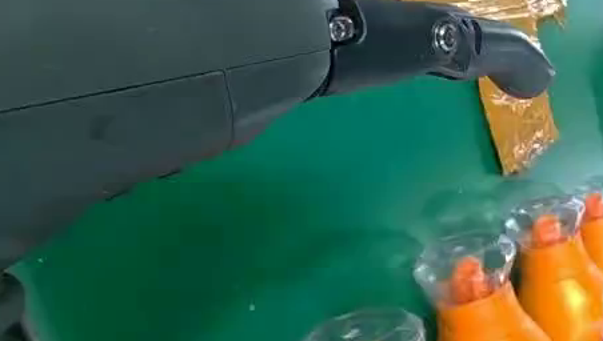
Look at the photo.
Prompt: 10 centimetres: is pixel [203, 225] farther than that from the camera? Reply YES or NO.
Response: YES

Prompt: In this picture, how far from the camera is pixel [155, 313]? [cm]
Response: 23.1 centimetres

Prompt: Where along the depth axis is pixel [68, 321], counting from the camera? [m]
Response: 0.210 metres

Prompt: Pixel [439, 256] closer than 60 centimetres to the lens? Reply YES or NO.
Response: YES

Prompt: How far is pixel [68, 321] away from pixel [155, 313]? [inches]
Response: 1.2 inches

